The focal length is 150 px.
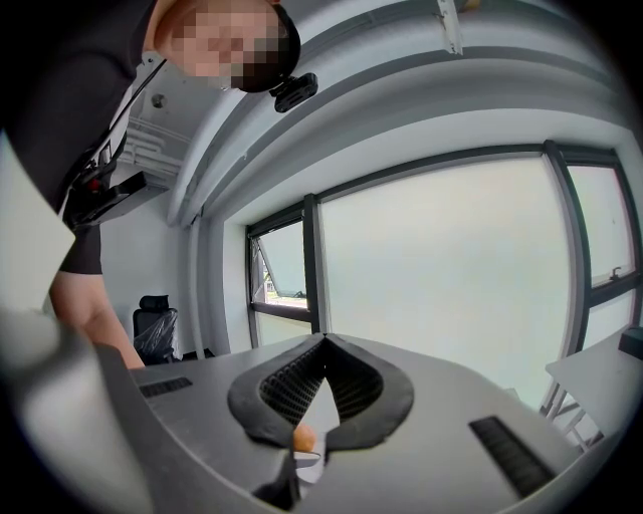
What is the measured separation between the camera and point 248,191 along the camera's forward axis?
42.93 inches

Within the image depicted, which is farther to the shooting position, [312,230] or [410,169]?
[312,230]

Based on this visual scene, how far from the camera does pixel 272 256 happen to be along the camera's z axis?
5.201ft

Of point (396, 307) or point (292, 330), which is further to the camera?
point (292, 330)

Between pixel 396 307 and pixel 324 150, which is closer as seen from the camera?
pixel 324 150

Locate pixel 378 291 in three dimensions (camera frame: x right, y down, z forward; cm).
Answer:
(32.3, 20.8, 85.4)

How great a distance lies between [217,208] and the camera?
58.72 inches

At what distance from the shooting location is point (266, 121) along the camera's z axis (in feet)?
1.923

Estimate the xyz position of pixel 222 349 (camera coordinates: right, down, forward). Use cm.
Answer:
(-115.2, 106.8, 138.2)

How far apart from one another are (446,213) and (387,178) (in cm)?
38.6

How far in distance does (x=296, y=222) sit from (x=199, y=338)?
1.869 meters

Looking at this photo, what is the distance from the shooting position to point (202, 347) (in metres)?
1.428

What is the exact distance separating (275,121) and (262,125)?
72mm

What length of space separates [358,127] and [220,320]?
6.431ft

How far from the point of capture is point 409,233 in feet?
2.523

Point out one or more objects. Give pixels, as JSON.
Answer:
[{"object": "food", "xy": [301, 438]}]

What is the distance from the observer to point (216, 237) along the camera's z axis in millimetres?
1464

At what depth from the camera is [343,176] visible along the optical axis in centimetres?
84.4
